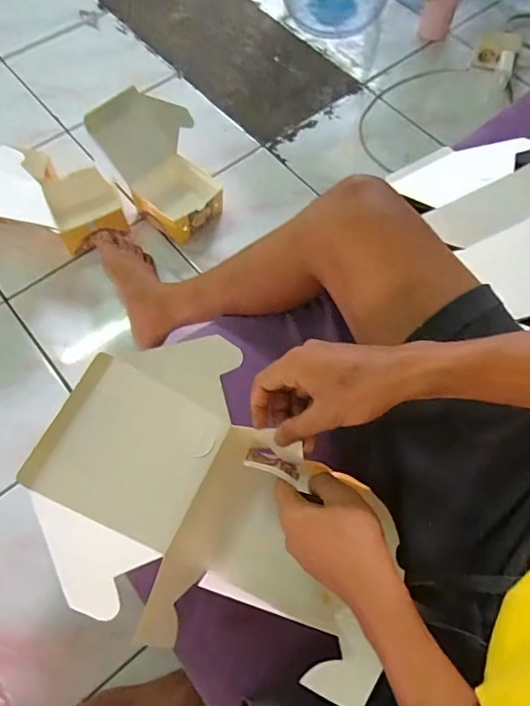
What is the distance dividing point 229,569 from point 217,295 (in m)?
0.34

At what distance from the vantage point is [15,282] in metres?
0.85

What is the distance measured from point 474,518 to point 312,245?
1.012ft

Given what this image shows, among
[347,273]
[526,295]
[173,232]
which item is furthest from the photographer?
[173,232]

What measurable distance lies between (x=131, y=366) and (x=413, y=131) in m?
0.92

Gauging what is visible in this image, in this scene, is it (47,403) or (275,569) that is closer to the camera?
(275,569)

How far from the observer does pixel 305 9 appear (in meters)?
1.14

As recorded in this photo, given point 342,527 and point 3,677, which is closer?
point 342,527

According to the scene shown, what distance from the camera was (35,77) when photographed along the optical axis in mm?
1064

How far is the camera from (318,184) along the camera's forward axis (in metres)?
0.97

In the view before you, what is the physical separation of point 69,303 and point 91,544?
60.2 cm

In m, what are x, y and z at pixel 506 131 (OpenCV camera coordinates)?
(0.354, -0.325, 0.688)

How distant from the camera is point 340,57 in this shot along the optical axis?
114.4 centimetres

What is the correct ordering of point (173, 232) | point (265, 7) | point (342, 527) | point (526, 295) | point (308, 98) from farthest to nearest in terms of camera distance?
point (265, 7) > point (308, 98) > point (173, 232) > point (526, 295) > point (342, 527)

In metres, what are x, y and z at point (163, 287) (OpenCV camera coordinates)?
(-0.160, -0.104, 0.739)

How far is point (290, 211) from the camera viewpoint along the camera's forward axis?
959 mm

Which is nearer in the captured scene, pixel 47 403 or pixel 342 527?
pixel 342 527

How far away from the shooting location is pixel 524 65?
1080 millimetres

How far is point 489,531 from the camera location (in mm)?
370

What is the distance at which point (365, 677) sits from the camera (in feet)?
1.16

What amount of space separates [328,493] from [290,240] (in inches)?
11.21

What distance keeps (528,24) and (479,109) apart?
1.138 ft

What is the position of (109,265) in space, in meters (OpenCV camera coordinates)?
(-0.258, -0.144, 0.777)
